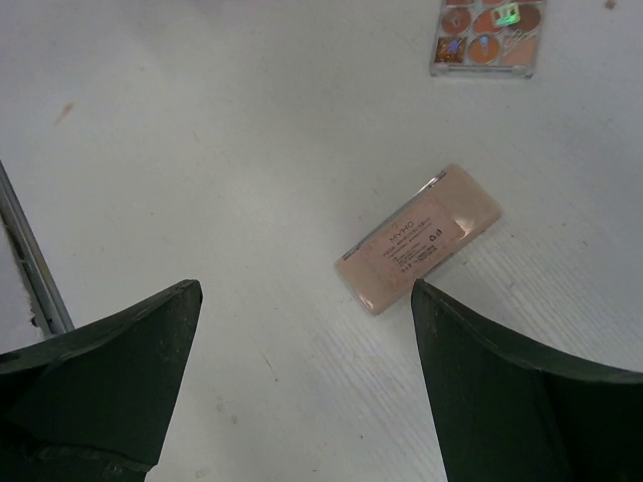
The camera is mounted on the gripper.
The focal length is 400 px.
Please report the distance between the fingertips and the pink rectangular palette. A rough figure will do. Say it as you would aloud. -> thirteen centimetres
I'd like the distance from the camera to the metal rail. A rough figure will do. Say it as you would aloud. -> forty-one centimetres
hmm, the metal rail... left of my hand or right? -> left
